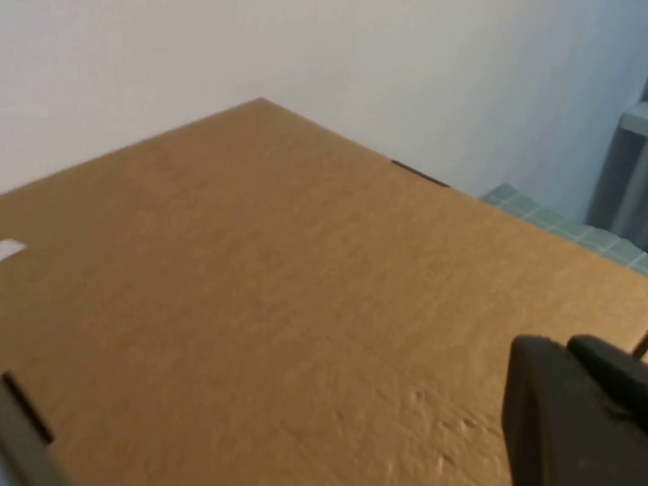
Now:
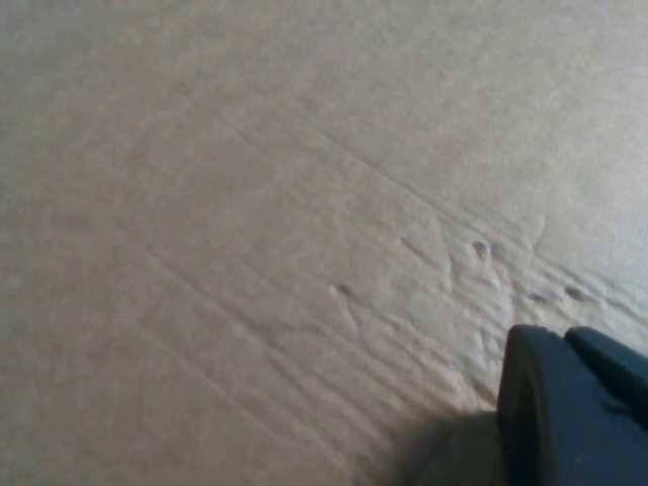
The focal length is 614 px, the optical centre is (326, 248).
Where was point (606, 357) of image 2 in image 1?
on the gripper
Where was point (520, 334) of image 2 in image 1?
on the gripper
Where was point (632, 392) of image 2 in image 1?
on the gripper
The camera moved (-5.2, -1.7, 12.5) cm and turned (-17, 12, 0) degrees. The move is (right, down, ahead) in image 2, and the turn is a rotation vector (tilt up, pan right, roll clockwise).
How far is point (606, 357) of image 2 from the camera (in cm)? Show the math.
Same point in image 1: it moves with the camera, so can't triangulate
Depth: about 10.1 cm
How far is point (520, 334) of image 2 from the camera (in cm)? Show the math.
Same point in image 1: it moves with the camera, so can't triangulate
Depth: about 11.5 cm
